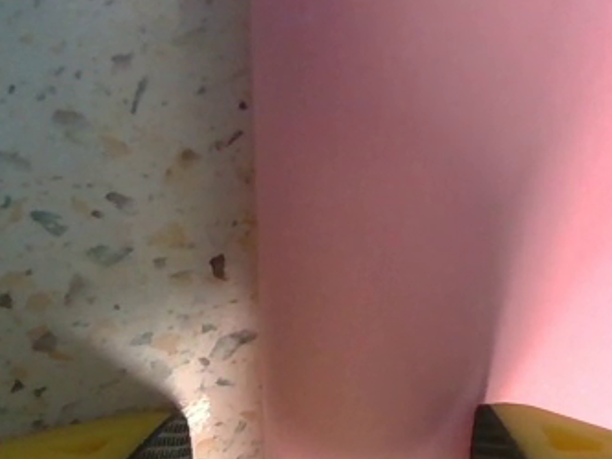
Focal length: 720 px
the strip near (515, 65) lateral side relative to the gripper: right
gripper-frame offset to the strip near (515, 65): 2.3 cm to the right, 4.5 cm up and 1.5 cm forward
